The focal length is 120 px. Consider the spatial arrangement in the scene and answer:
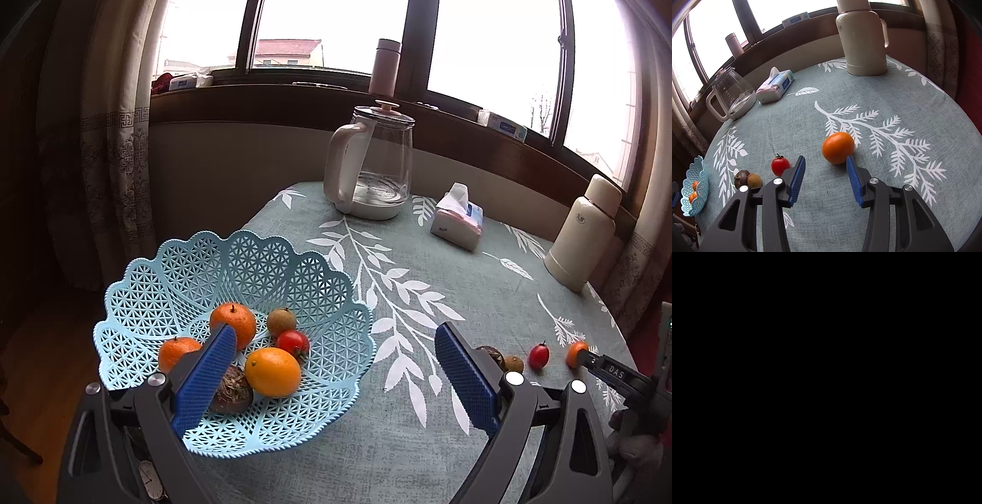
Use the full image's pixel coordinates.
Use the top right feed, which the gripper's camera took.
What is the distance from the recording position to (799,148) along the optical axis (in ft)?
0.623

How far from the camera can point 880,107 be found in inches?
7.64

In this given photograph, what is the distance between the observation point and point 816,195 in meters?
0.130

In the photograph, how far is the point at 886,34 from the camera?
0.801ft

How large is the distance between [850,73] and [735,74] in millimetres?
417

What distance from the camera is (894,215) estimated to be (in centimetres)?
8.6

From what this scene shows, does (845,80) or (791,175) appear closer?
(791,175)

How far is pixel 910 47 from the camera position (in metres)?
0.413

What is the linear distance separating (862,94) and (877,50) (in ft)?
0.467

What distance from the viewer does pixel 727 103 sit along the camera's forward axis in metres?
0.335

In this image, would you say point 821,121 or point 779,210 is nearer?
point 779,210

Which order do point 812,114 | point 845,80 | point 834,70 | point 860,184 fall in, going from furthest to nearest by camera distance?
point 834,70 → point 845,80 → point 812,114 → point 860,184

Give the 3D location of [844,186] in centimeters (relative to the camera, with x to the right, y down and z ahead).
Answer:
(2.2, 7.0, 12.8)

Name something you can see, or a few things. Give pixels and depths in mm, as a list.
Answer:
- orange (838,147): 135 mm

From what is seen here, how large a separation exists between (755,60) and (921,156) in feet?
2.267

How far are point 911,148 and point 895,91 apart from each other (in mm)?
135

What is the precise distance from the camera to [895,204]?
0.061 metres

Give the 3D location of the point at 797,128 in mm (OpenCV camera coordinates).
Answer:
(-54, 0, 222)
